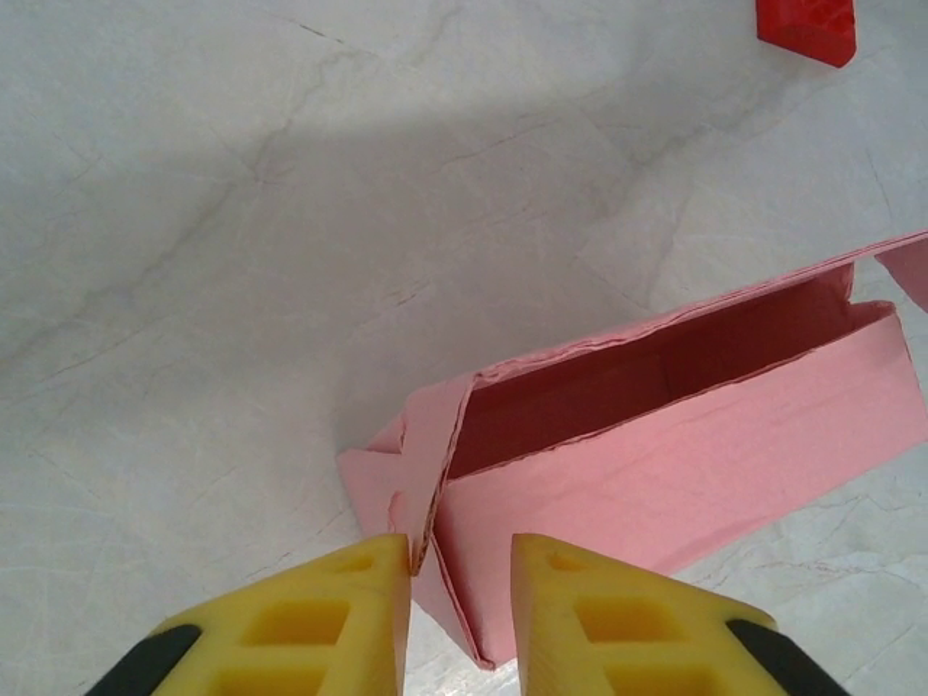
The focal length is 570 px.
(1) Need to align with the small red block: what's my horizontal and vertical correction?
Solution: The offset is 19.4 centimeters right and 9.5 centimeters up.
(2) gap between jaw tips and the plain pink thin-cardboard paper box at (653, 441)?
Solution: The fingertips are 5.9 centimeters from the plain pink thin-cardboard paper box.
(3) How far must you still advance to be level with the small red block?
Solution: Something like 28.5 centimeters.
